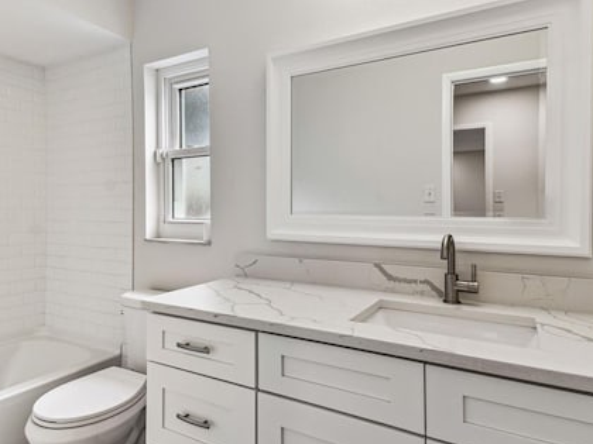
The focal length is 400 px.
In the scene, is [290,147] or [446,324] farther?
[290,147]

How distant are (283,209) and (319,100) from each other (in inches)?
18.8

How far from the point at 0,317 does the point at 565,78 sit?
295 centimetres

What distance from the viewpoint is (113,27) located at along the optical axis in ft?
6.70

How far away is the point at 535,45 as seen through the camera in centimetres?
130

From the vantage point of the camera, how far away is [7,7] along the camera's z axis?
171 cm

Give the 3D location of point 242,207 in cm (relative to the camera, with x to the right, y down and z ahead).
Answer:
(-25, -7, 184)

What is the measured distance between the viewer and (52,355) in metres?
2.34

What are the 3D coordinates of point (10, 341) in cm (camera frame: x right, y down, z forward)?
(-169, 71, 231)

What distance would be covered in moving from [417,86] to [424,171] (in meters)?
0.31

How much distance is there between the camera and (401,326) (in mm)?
1381

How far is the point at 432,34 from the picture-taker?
4.70 ft

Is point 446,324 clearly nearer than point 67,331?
Yes

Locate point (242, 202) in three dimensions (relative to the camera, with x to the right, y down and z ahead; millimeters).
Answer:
(-254, -92, 1842)

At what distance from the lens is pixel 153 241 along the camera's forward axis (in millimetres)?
2144

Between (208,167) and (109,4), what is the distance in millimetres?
978

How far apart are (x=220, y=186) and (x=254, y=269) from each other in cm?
43

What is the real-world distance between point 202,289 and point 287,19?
3.88ft

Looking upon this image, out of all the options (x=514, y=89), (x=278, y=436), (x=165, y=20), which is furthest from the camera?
(x=165, y=20)

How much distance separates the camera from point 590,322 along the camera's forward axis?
1.17 meters

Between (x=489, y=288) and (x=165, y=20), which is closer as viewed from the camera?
(x=489, y=288)

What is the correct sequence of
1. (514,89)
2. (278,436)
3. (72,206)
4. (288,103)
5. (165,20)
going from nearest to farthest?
(278,436), (514,89), (288,103), (165,20), (72,206)

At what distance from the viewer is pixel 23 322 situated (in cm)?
243
